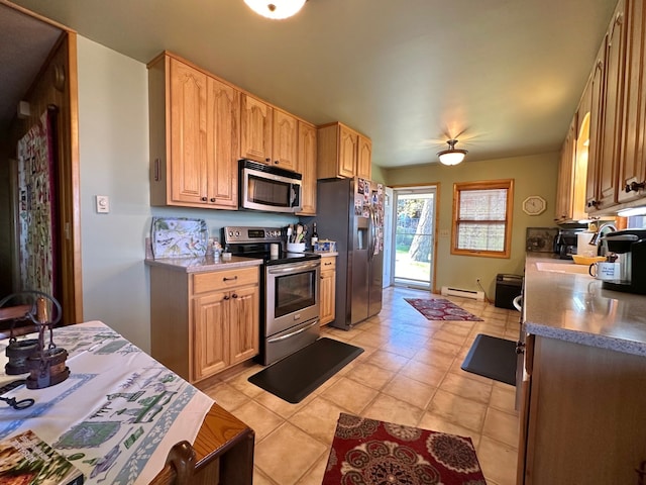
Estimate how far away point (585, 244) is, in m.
2.742
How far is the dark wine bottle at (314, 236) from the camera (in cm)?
345.5
